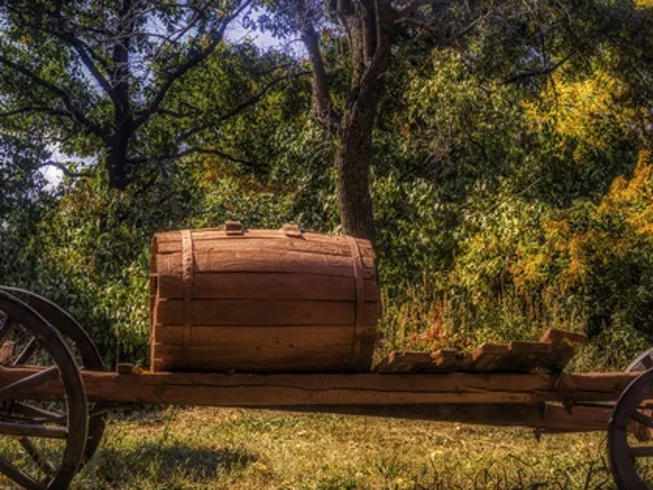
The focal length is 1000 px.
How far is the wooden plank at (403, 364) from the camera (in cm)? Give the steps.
Edges: (378, 363), (430, 363)
True size ≈ 25.3 cm
Size in pixels = 430 - 378 = 52 px
Depth = focal length * true size / size in pixels = 1000 * 25.3 / 52 = 486.5 cm
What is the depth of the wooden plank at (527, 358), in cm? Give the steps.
Edges: (502, 358), (548, 359)
True size ≈ 22.6 cm
Size in pixels = sqrt((548 - 502)^2 + (359 - 358)^2) = 46 px
Depth = focal length * true size / size in pixels = 1000 * 22.6 / 46 = 491.3 cm
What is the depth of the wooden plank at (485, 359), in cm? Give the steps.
Edges: (462, 369), (508, 345)
True size ≈ 25.2 cm
Size in pixels = sqrt((508 - 462)^2 + (369 - 345)^2) = 52 px
Depth = focal length * true size / size in pixels = 1000 * 25.2 / 52 = 484.6 cm
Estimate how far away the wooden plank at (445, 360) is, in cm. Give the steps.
Edges: (431, 360), (463, 360)
True size ≈ 15.1 cm
Size in pixels = 463 - 431 = 32 px
Depth = focal length * true size / size in pixels = 1000 * 15.1 / 32 = 471.9 cm
